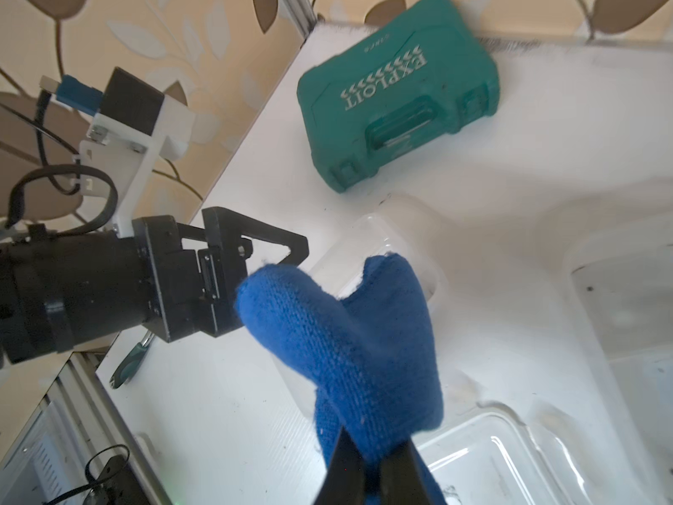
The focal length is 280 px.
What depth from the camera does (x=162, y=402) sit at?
0.426 m

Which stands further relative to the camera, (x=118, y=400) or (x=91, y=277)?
(x=118, y=400)

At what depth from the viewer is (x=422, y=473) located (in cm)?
6.6

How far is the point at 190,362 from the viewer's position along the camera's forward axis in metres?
0.425

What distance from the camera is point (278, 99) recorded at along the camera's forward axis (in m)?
0.537

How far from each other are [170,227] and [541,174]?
1.171ft

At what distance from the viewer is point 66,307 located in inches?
6.56

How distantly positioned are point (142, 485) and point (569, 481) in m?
0.485

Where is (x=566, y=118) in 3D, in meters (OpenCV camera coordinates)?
(0.271, -0.146, 0.303)

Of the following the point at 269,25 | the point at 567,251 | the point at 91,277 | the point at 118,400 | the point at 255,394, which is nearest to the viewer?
the point at 91,277

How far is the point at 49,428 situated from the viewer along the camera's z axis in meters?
0.512

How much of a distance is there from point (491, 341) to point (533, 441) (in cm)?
8.1

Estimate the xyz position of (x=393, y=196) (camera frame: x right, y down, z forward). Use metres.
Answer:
(0.077, -0.069, 0.366)

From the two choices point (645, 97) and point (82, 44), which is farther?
point (82, 44)

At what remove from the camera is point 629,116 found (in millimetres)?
274

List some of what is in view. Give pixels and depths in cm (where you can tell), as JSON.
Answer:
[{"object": "blue cloth", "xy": [349, 341]}, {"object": "green case", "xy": [398, 109], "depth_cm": 34.2}]

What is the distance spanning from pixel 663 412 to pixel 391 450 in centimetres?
28.9

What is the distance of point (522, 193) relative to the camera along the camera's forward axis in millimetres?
298
